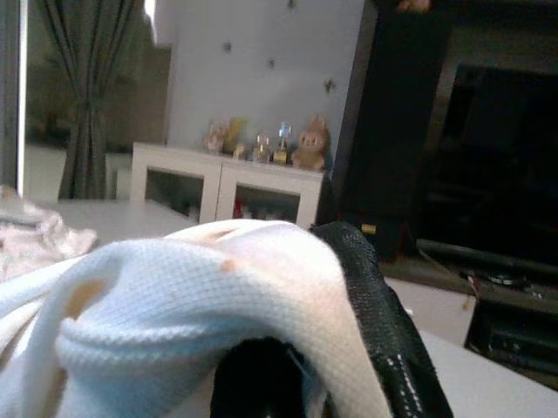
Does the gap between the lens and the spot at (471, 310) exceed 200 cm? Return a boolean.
false
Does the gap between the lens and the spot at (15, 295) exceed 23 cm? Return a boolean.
false
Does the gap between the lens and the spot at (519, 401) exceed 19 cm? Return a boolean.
true
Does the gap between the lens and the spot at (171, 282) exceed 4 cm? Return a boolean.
true
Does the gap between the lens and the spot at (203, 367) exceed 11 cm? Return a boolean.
false
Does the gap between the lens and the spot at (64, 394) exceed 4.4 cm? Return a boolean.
true
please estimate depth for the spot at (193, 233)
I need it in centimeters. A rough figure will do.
9 cm
